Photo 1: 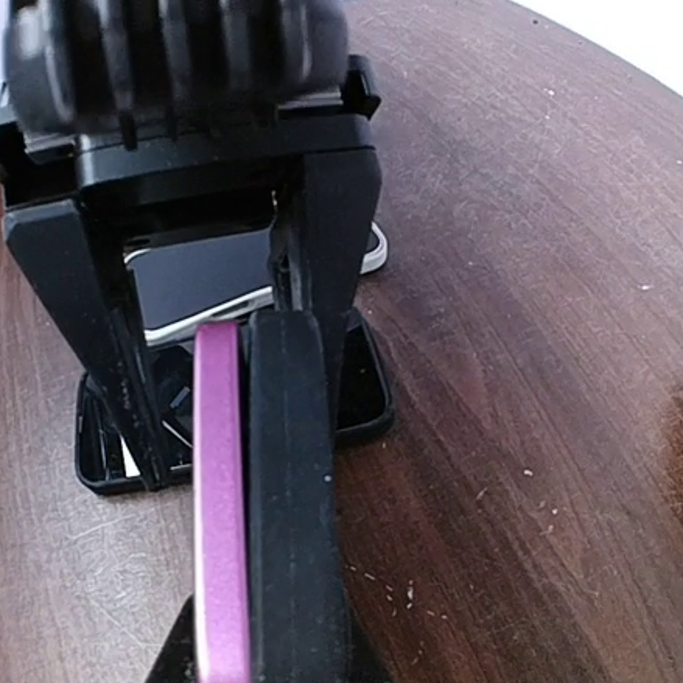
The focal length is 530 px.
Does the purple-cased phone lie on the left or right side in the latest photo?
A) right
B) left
B)
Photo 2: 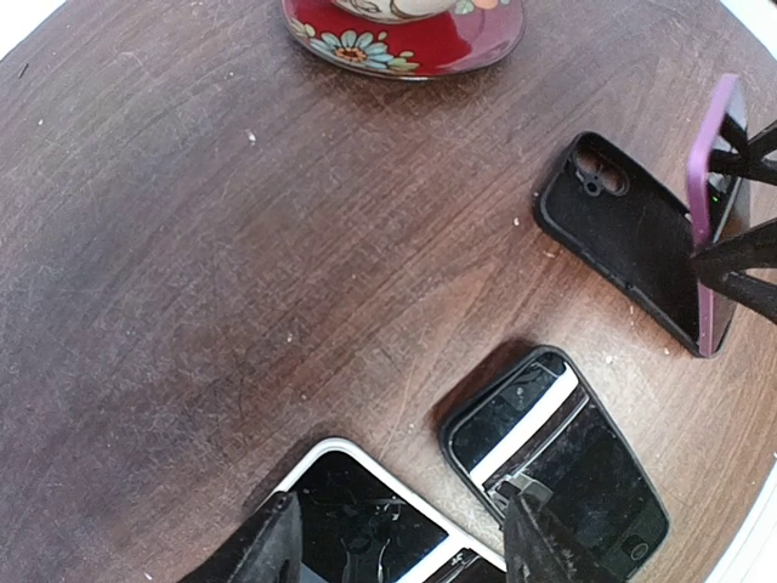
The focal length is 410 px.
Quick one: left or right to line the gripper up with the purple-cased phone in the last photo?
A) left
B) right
B)
